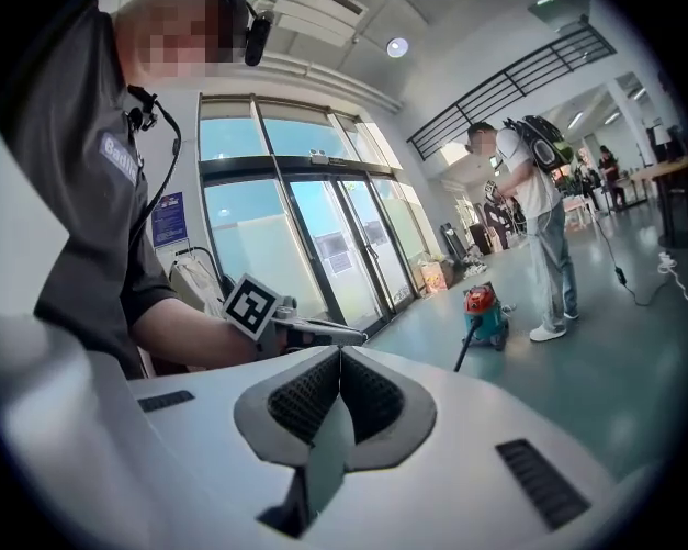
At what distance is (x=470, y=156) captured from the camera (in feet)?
9.542

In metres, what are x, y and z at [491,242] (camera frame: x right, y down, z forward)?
(5.114, -1.099, 4.589)

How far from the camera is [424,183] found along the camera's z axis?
3.501m

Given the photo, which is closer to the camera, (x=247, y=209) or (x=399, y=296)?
(x=247, y=209)

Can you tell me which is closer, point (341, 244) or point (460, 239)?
point (341, 244)

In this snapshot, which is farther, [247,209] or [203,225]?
[247,209]

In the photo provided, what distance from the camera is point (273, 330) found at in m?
0.193

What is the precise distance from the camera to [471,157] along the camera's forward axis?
2.974 m

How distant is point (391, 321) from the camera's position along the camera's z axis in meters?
2.440

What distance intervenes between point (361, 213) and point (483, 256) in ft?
11.557

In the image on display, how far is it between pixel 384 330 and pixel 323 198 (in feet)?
6.848

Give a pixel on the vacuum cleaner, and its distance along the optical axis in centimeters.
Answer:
(483,312), 101.3 centimeters

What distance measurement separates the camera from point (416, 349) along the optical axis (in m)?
1.533

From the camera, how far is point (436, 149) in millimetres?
3383

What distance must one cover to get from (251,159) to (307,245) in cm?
135.9

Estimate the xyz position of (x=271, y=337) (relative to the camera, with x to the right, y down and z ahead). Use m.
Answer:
(-0.091, 0.080, 0.193)

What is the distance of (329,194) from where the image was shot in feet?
7.613

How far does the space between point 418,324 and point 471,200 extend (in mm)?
7956
